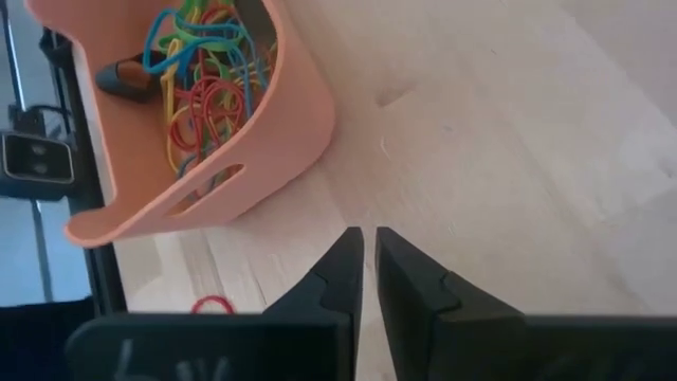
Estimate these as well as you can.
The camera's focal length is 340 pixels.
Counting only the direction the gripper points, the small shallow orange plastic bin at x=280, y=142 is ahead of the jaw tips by 0.05 m.
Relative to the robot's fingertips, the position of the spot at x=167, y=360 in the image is lower.
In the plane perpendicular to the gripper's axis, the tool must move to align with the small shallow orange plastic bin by 0.03 m to the left and 0.02 m up.
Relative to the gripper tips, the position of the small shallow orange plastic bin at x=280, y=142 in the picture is higher.
